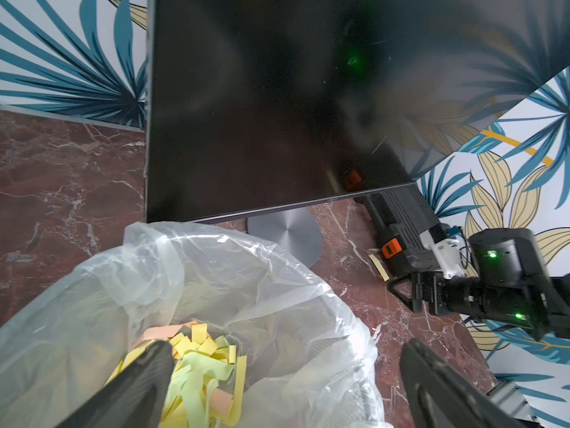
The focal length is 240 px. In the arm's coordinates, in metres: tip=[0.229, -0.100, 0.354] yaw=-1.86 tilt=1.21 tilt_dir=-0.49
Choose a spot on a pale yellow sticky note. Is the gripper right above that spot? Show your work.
Pale yellow sticky note: pixel (235, 412)
Going straight down, the gripper lands at: (179, 401)
Error right in the image ≈ 0.061 m
Error up in the image ≈ -0.010 m
Image right, in the arm's axes = (cos(yaw), sin(yaw)) = (cos(-1.86), sin(-1.86)) = (-0.285, -0.958)
Image up, in the arm's axes = (-sin(yaw), cos(yaw)) = (0.958, -0.285)
Move = error right · image right + error up · image up = 0.061 · (-0.285, -0.958) + (-0.010) · (0.958, -0.285) = (-0.027, -0.056) m
Target = tip + move = (0.229, -0.100) + (-0.027, -0.056) = (0.202, -0.156) m
Distance to move = √((-0.027)² + (-0.056)²) = 0.062 m
Lined up (within 0.02 m)? 0.062 ≥ 0.02, so no
